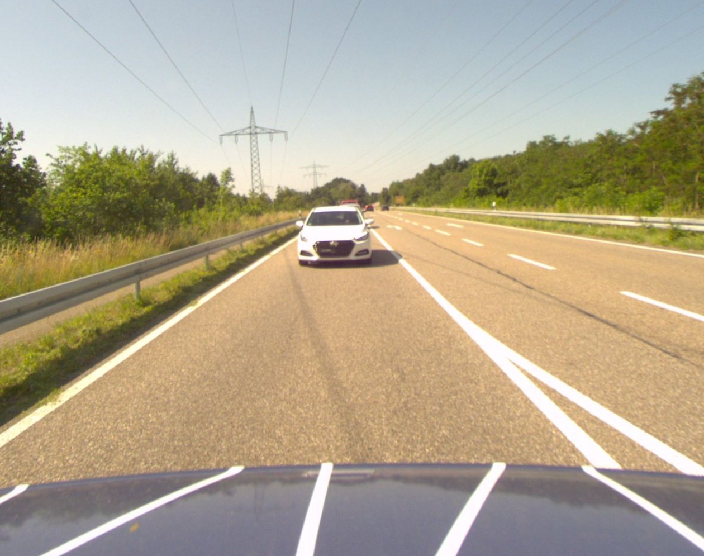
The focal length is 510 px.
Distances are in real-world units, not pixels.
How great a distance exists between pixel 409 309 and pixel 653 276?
557 centimetres

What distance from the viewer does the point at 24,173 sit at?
15.3 m

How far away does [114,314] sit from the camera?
8.39m

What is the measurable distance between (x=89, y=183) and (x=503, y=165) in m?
50.6

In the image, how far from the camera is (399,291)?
32.2 ft

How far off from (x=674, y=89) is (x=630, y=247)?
716 inches

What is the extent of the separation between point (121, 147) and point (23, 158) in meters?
29.9

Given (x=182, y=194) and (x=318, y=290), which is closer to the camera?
(x=318, y=290)

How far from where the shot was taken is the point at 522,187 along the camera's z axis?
55184 millimetres

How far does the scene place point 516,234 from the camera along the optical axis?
22.6 m

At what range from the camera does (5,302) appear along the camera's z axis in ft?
30.2

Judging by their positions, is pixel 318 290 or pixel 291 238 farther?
pixel 291 238

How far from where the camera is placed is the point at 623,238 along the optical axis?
16.8 metres

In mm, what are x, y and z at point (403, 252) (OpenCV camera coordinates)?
(1571, -853, 16367)

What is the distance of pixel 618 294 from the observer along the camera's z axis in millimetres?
8686

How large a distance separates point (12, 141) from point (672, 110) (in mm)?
37324

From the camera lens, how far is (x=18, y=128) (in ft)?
51.9

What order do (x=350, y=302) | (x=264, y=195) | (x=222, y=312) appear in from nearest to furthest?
(x=222, y=312) → (x=350, y=302) → (x=264, y=195)

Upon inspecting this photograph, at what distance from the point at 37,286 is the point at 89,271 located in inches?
69.5

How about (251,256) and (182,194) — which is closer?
(251,256)

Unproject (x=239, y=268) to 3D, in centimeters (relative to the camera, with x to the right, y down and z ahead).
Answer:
(-294, -29, 1306)

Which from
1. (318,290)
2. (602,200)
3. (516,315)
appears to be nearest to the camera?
(516,315)

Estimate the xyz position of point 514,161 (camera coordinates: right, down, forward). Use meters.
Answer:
(18.37, -13.51, 57.81)
